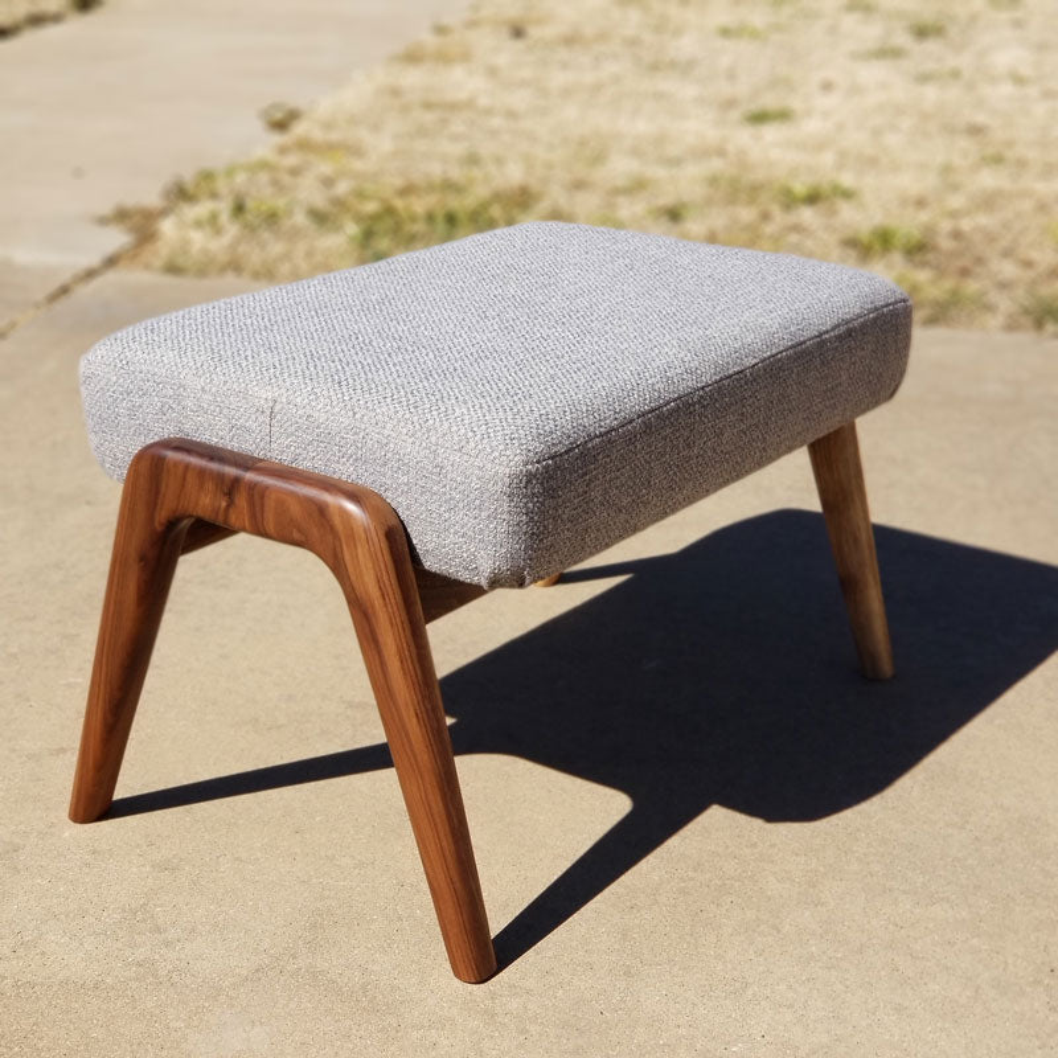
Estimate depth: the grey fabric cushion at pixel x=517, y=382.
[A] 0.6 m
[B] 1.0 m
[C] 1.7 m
C
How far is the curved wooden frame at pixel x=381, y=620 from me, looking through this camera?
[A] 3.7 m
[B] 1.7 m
B
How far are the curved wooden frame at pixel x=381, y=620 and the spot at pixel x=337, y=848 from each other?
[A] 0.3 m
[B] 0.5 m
A
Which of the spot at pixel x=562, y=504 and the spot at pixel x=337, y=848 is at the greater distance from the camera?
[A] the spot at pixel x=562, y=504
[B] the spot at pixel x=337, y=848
B
